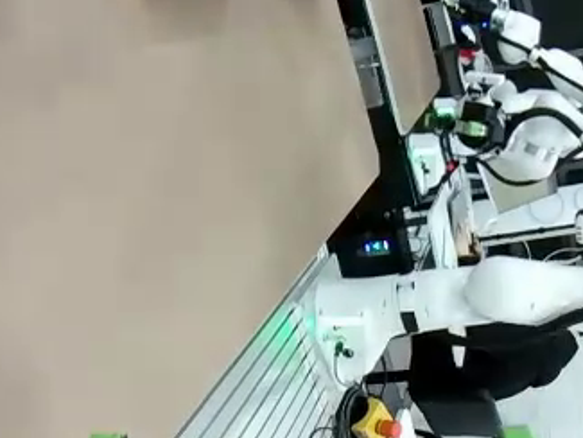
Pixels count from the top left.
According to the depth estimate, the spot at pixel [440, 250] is two thousand one hundred fifty-eight millimetres from the camera.
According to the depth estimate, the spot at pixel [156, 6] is six hundred seven millimetres from the camera.
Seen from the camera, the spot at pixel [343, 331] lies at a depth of one thousand one hundred forty millimetres.
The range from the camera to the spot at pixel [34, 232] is four hundred seventeen millimetres.
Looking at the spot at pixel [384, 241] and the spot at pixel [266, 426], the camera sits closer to the spot at pixel [266, 426].
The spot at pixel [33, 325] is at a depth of three hundred ninety-nine millimetres.
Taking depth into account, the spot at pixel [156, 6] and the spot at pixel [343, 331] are seven hundred seven millimetres apart.
